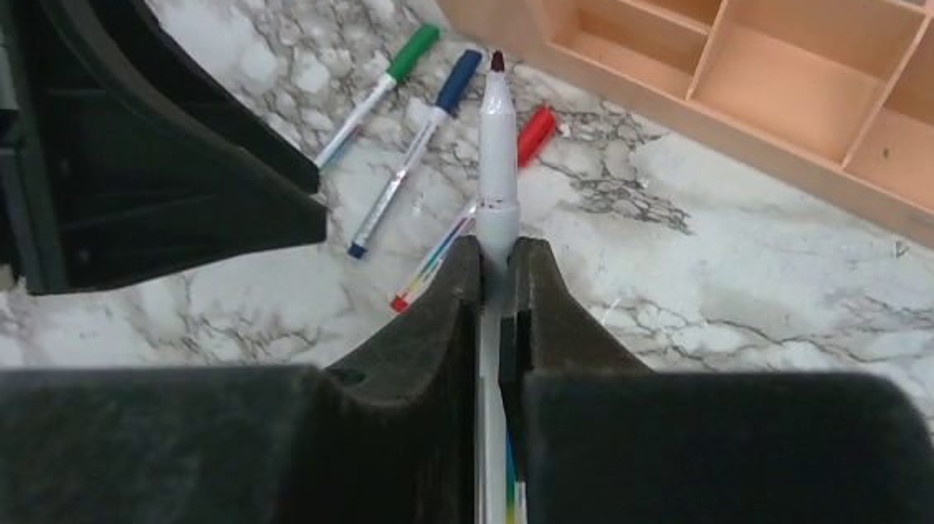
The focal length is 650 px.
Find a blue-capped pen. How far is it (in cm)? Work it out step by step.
Position in the image: (465, 66)
Endpoints: (354, 257), (475, 52)
Apparent size = √((475 - 354)² + (257 - 52)²) = 238 px
Real size ≈ 13.9 cm
Distance = focal length × real size / apparent size = 650 × 13.9 / 238 = 38.0 cm
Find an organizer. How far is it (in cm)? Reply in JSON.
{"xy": [913, 118], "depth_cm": 33.7}
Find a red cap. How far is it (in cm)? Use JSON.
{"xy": [534, 134], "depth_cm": 36.9}
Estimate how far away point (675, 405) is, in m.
0.033
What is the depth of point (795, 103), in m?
0.329
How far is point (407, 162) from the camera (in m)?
0.379
